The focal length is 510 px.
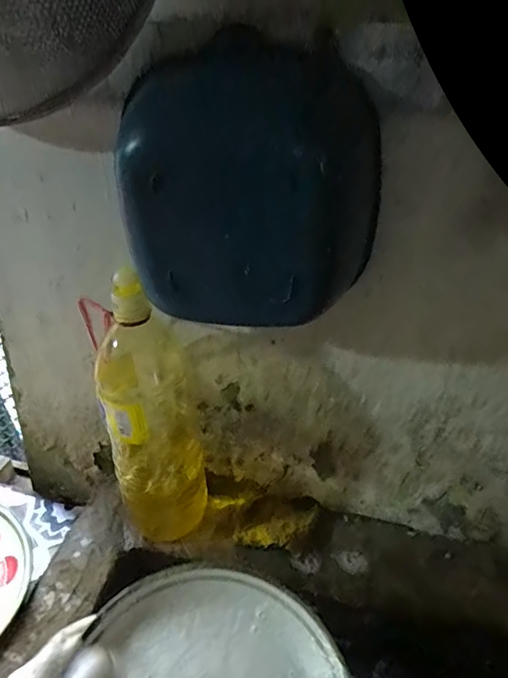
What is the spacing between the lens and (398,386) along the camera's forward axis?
50.3cm

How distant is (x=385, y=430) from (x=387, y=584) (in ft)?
0.530

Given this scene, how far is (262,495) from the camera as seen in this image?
0.605 meters

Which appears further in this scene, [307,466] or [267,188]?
[307,466]

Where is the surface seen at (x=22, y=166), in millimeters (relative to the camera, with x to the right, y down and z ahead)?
(-201, -150, 444)

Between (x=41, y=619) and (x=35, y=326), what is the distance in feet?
0.941

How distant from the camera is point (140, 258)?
40.1 cm

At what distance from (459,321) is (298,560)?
0.297 metres

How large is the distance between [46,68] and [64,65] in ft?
0.044

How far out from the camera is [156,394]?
1.796 ft

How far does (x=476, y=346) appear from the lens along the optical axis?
0.466 meters

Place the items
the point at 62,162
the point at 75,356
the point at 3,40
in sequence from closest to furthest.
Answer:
the point at 3,40 → the point at 62,162 → the point at 75,356

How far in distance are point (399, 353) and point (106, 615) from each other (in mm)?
336

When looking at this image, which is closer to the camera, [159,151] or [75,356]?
[159,151]

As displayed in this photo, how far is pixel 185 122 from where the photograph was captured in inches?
13.41

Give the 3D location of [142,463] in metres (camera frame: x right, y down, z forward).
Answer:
(-0.113, 0.126, 0.516)

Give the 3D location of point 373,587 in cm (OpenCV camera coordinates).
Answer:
(12.4, 25.9, 53.2)

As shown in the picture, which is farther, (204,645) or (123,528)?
(123,528)

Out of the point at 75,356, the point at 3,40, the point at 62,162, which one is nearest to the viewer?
the point at 3,40

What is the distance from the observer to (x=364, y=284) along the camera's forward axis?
18.04 inches

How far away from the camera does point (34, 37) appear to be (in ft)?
1.157

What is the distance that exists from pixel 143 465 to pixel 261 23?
39.9cm

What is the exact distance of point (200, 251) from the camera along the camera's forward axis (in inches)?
14.92
